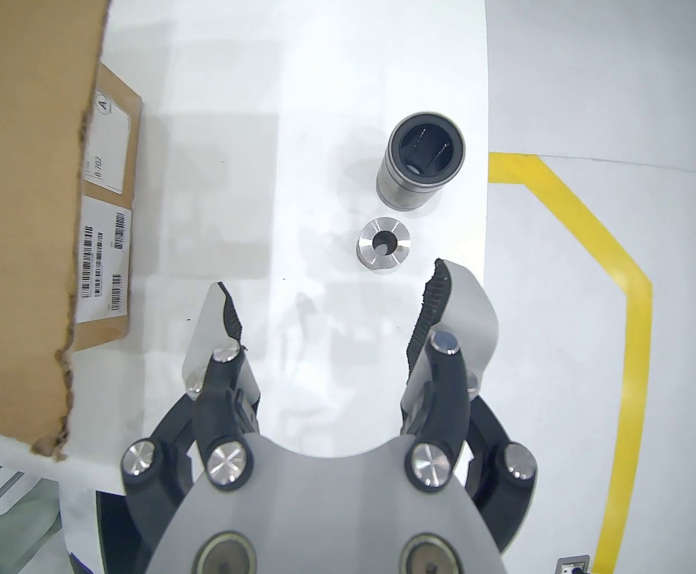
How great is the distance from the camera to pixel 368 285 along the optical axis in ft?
0.81

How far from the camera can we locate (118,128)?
0.21 meters

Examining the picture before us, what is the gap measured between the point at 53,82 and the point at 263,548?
15.0 cm

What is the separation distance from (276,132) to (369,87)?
0.10 meters

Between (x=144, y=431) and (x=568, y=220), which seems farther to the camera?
(x=568, y=220)

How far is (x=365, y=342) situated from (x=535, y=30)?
121.3cm

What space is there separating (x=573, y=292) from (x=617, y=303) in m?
0.15

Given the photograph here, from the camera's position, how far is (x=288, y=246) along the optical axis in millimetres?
245

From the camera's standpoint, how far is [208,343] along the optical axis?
92mm

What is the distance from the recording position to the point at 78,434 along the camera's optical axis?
25.3 cm

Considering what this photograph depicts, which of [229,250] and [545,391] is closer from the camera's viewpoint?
[229,250]

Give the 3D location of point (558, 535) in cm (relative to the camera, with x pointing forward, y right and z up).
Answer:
(81.3, 68.4, -81.1)

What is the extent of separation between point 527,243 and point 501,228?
0.09 metres

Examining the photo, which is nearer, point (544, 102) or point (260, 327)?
point (260, 327)

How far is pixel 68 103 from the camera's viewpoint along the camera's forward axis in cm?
7.8

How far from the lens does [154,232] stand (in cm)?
24.5

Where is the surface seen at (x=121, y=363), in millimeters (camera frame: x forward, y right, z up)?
(251, -223, -76)

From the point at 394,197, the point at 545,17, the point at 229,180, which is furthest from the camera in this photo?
the point at 545,17

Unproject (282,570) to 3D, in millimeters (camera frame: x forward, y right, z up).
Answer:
(45, -11, -50)

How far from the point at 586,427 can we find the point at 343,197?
1074mm

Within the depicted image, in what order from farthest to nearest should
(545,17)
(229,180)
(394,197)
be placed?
(545,17)
(229,180)
(394,197)

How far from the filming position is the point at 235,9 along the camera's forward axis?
234 millimetres

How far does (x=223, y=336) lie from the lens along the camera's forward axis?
0.307 ft
